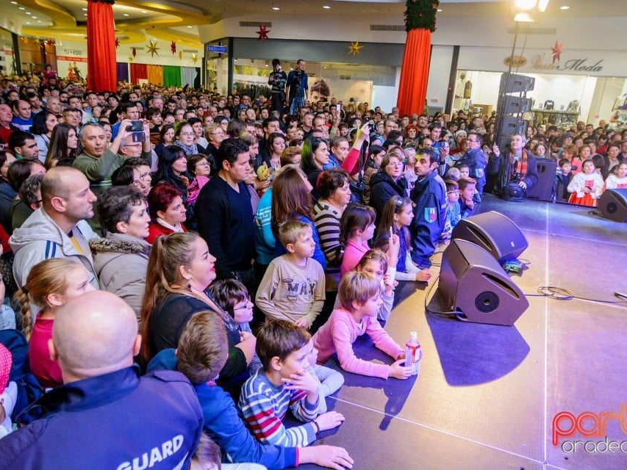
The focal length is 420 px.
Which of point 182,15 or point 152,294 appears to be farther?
point 182,15

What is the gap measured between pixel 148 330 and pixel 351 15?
14808 mm

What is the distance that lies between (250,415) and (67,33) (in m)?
31.5

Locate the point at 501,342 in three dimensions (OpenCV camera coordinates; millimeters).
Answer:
(1233, 705, 2733)

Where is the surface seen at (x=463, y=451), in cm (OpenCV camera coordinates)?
(67, 97, 187)

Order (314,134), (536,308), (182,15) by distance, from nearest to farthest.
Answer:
(536,308)
(314,134)
(182,15)

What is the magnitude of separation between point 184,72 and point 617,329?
27131 mm

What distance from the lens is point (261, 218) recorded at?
295 cm

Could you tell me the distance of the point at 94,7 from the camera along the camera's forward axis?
35.9 ft

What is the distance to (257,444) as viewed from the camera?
157 centimetres

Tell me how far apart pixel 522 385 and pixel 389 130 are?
20.3ft

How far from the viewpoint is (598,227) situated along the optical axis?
5477mm

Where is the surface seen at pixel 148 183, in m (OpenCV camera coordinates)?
(-1.21, -0.38, 3.12)

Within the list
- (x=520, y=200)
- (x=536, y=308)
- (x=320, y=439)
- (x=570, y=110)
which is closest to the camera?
(x=320, y=439)

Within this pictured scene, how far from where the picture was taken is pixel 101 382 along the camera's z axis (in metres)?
1.01

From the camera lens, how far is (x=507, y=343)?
2.73 m

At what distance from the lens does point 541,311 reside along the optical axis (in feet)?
10.5

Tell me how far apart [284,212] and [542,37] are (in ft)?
41.6

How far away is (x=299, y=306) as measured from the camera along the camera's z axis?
2.64 m

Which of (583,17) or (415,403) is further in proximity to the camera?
(583,17)

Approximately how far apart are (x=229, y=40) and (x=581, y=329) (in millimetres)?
16976

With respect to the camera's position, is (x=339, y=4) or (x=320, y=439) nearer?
(x=320, y=439)

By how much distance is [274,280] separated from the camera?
2608 mm
